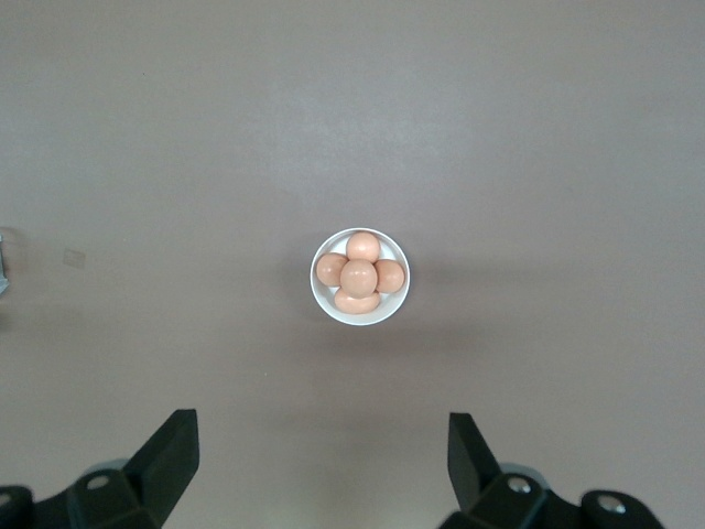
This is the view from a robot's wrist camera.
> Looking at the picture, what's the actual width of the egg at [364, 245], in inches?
1.5 in
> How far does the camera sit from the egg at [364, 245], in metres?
0.502 m
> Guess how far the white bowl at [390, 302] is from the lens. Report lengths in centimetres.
52.5 cm
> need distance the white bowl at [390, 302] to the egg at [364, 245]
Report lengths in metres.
0.080 m
